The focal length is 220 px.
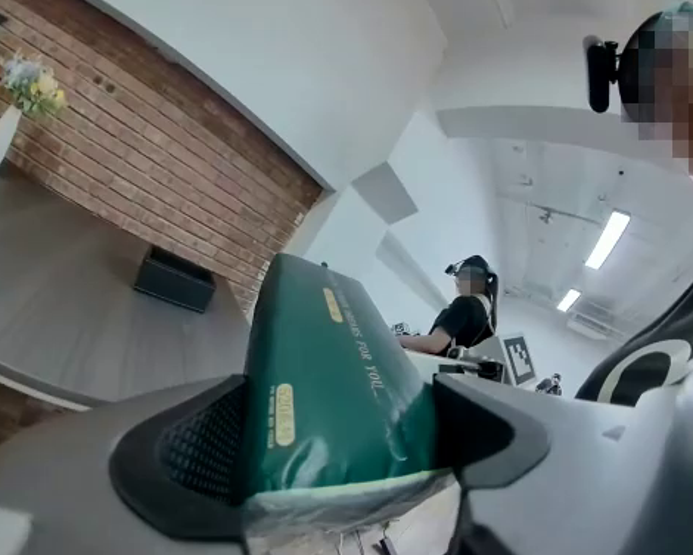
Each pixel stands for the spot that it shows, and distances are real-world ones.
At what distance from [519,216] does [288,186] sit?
304.2 cm

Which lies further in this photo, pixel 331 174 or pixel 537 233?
pixel 537 233

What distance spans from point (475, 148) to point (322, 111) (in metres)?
1.708

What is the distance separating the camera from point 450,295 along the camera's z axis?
240.3 centimetres

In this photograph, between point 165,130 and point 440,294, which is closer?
point 165,130

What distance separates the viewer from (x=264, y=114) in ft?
2.355

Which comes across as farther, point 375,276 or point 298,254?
point 375,276

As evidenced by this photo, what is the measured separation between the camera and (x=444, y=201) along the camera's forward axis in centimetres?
168.4

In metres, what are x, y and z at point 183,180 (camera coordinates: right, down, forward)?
(-0.652, -0.390, 0.725)

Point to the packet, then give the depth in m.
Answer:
(320,380), 0.085 m

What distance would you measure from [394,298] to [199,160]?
174.7cm

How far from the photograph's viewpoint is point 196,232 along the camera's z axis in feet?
2.727

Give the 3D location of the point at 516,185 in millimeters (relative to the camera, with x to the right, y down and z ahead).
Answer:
(1966, -1052, 2108)

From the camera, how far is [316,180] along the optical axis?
3.628ft

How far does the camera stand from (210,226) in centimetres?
86.0

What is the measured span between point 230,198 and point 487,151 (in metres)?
2.494

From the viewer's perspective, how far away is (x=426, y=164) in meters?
1.095

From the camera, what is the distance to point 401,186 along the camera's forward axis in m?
1.036
